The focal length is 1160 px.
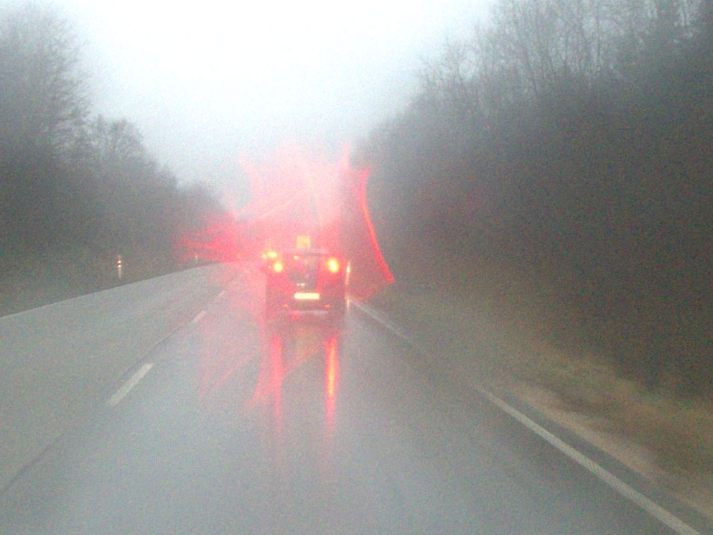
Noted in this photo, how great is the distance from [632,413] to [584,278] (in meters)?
18.1

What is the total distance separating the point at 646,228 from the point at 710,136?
2280 mm

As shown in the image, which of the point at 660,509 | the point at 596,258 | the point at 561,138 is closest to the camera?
the point at 660,509

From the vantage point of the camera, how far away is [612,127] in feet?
89.1

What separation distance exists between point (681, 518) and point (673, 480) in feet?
3.86

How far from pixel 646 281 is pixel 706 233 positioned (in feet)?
12.4

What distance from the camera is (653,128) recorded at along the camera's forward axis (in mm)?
23597

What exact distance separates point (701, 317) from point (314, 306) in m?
8.10

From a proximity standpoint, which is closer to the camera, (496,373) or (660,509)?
(660,509)

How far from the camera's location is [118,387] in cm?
1230

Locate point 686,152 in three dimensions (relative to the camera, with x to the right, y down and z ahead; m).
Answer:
(6.48, -2.16, 23.15)

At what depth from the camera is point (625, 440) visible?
32.1 feet

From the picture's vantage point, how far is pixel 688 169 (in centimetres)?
2301

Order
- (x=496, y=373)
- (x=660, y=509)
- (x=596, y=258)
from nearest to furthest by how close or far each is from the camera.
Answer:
(x=660, y=509), (x=496, y=373), (x=596, y=258)

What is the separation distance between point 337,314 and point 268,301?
1.42 meters

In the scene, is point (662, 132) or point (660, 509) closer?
point (660, 509)

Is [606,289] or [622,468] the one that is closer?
[622,468]

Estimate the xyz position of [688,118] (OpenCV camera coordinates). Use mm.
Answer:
(6551, -2798, 23197)

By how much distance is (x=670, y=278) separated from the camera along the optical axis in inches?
875

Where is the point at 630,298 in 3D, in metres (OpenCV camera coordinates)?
(5.28, 0.56, 22.72)

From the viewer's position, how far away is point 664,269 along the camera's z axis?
72.9ft

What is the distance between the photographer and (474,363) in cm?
1581

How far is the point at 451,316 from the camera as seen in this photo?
2427 centimetres
